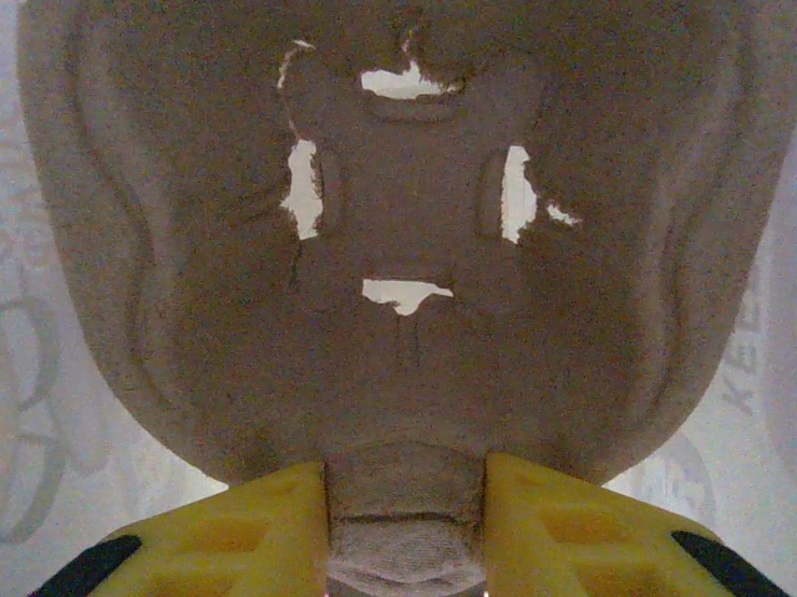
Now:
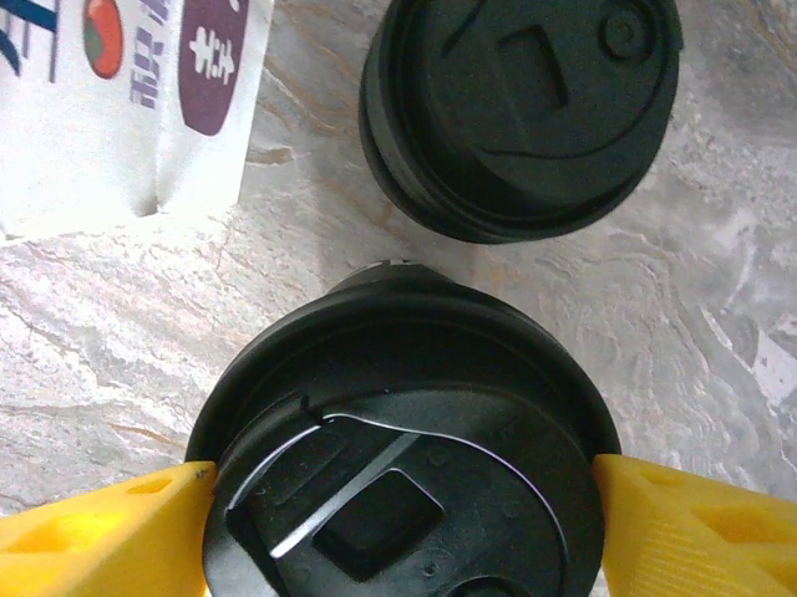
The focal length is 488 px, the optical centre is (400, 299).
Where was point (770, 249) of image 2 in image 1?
out of view
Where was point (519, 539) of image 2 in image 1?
out of view
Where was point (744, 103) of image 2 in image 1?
out of view
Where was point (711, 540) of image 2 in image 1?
on the gripper
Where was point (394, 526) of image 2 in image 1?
out of view
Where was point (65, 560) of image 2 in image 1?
on the gripper
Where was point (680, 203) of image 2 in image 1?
out of view
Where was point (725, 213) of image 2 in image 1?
out of view
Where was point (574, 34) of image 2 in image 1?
out of view
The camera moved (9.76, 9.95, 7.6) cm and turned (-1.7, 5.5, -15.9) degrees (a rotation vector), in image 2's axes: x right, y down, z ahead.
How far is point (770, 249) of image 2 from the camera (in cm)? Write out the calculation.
In image 1: out of view, so can't triangulate
Depth ≈ 20.0 cm
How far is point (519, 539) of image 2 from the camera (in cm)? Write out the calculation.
In image 1: out of view, so can't triangulate
Depth ≈ 8.4 cm
